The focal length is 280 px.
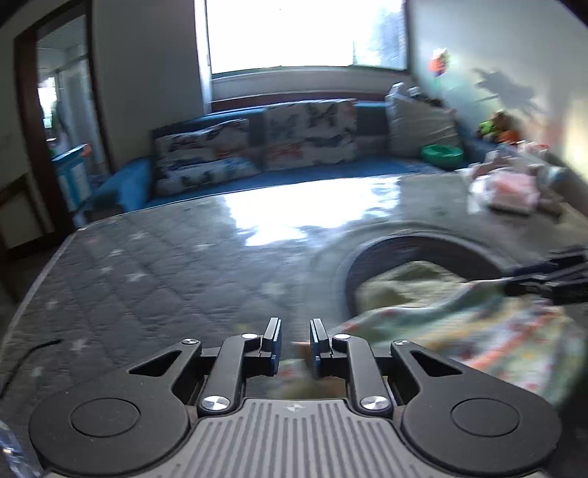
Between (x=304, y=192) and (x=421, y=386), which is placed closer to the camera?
(x=421, y=386)

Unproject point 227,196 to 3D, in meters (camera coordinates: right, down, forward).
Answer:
(-0.131, -0.119, 0.509)

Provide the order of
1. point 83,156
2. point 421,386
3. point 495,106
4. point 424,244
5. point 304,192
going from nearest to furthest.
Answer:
point 421,386, point 424,244, point 304,192, point 495,106, point 83,156

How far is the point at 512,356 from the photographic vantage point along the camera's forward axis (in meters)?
0.173

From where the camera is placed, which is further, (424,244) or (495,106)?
(495,106)

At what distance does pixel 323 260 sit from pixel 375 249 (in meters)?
0.071

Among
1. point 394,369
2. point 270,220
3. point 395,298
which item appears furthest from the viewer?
point 270,220

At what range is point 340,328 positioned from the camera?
0.238 meters

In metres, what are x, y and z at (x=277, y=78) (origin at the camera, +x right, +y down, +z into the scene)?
(-0.163, -1.620, 2.083)

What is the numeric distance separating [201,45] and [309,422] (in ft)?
7.078

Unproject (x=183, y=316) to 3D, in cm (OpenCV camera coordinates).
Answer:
(-11.7, 6.0, 26.5)

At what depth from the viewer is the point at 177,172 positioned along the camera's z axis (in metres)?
1.448

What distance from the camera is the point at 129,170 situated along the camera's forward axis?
1.313m

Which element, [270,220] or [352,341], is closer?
[352,341]

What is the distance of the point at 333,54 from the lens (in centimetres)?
215.9

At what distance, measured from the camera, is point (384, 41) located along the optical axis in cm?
211.9

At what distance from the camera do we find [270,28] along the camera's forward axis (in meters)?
1.904

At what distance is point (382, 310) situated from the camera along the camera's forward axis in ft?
0.748

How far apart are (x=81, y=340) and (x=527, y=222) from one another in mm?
727

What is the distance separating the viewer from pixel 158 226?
43.3 cm

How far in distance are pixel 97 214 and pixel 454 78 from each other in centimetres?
283.6

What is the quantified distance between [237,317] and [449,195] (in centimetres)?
46.0

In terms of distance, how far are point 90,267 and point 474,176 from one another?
79.5 cm
